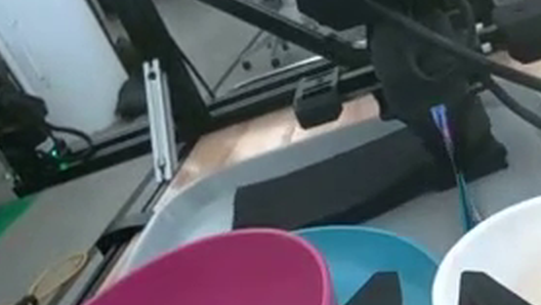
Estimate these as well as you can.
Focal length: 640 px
Could you work out the distance between the surface at (504, 124) and the surface at (286, 290)? Answer in cm. 27.3 cm
Could you work out the distance between the surface at (422, 137) and the surface at (413, 147)? Answer in cm. 4.0 cm
Could you work out the distance between the surface at (16, 59) and the surface at (290, 137)? Answer in cm. 348.0 cm
quick check: the surface at (290, 137) or the surface at (16, 59) closer to cam? the surface at (290, 137)
